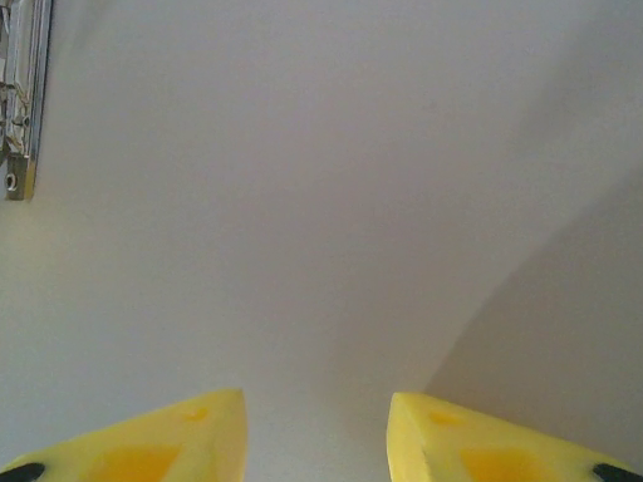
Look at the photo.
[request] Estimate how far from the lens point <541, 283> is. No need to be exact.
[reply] 8cm.
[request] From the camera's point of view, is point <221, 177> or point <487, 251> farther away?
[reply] Point <221, 177>.
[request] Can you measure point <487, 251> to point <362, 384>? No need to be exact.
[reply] 4cm.
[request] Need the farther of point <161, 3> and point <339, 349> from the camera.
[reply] Point <161, 3>.
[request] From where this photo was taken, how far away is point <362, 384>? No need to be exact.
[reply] 10cm.
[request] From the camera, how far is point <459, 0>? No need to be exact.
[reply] 9cm.
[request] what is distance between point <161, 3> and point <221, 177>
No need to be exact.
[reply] 5cm.
